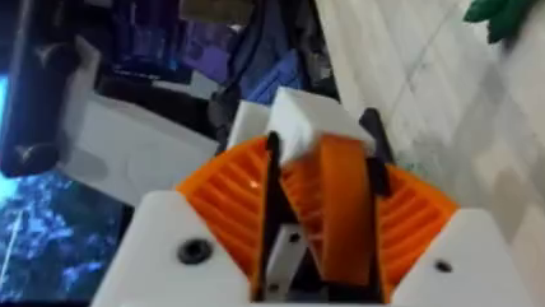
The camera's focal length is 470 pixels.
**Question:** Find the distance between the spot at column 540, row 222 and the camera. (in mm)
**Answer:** About 275 mm.

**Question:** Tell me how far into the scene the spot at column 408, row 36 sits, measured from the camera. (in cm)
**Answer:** About 45.6 cm.

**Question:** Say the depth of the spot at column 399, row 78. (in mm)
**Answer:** About 465 mm.

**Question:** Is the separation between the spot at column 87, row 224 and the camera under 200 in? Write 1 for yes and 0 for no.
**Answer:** 1

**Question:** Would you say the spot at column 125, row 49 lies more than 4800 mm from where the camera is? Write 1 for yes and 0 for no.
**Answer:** 0

